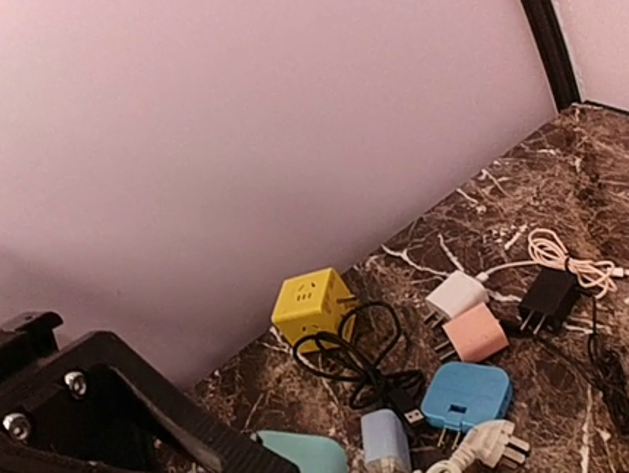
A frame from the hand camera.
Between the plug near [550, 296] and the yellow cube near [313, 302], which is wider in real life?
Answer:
yellow cube
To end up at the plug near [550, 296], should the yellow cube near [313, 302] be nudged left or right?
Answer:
right
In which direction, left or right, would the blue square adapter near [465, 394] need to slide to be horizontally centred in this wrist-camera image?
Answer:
left
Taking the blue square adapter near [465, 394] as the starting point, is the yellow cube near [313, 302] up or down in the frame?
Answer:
up
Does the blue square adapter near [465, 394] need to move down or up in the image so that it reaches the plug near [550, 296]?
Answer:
up
